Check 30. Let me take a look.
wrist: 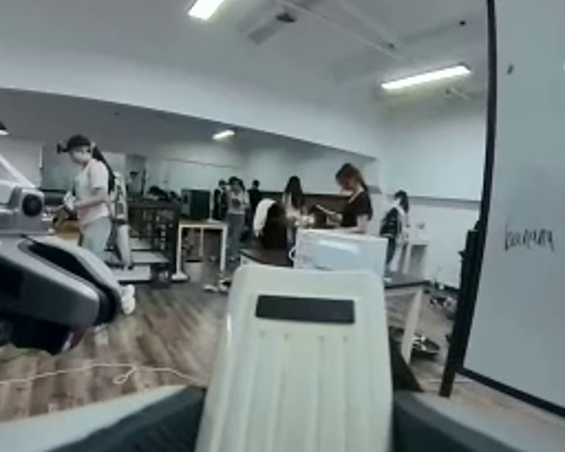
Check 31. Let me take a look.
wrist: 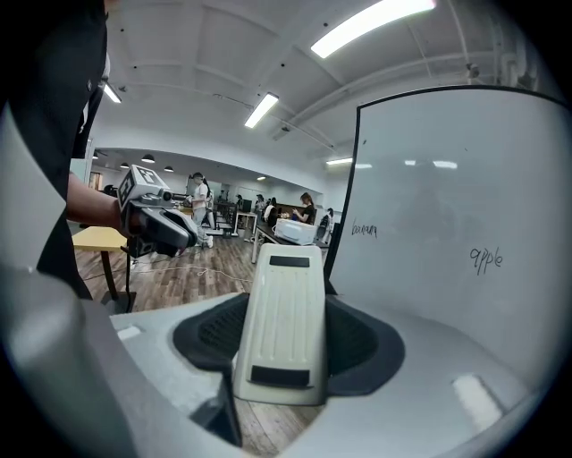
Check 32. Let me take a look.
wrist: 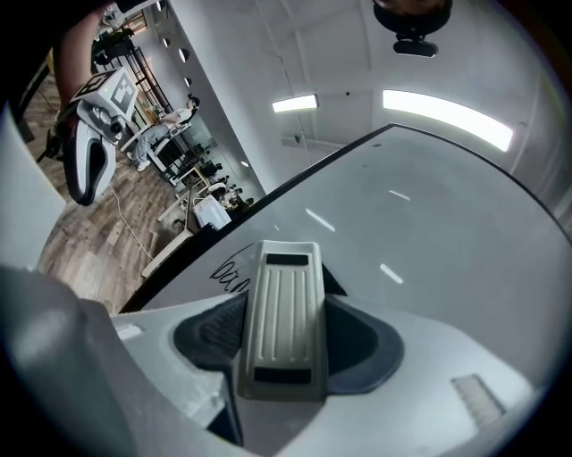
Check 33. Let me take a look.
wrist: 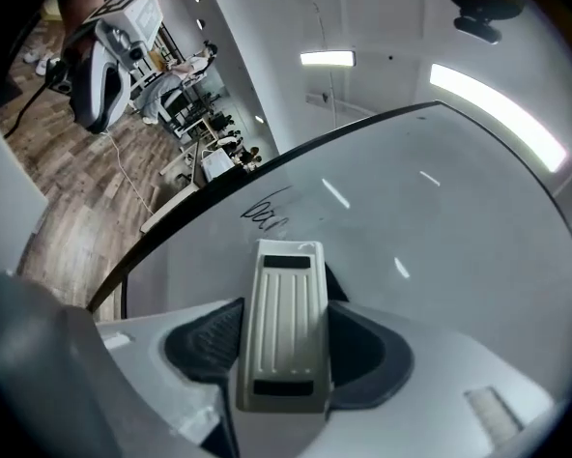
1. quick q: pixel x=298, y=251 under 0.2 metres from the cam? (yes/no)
Yes.
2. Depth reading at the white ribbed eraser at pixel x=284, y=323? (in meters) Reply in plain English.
Close to 0.08 metres.
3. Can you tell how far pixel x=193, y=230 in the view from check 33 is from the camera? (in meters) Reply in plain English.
Pixel x=193, y=230 in the view from check 33 sits about 0.19 metres away.
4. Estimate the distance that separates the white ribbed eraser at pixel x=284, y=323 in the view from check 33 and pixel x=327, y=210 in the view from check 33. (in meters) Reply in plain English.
About 0.11 metres.
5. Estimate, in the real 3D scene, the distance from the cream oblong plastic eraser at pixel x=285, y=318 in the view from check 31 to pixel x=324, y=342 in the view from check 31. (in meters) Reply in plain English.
Close to 0.03 metres.
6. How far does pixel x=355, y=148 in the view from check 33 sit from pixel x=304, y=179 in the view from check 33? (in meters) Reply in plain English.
Close to 0.09 metres.
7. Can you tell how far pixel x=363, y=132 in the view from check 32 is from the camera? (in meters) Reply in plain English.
About 2.06 metres from the camera.
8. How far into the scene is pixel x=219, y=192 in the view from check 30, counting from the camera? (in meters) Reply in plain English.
It's 5.41 metres away.
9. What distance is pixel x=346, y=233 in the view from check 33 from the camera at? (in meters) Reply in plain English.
The camera is 0.13 metres from pixel x=346, y=233 in the view from check 33.
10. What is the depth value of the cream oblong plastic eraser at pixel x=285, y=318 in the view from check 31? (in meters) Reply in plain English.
I'd say 0.08 metres.
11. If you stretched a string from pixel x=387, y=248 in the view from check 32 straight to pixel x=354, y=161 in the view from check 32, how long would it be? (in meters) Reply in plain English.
Just about 0.18 metres.
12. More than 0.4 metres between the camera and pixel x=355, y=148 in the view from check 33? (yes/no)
No.
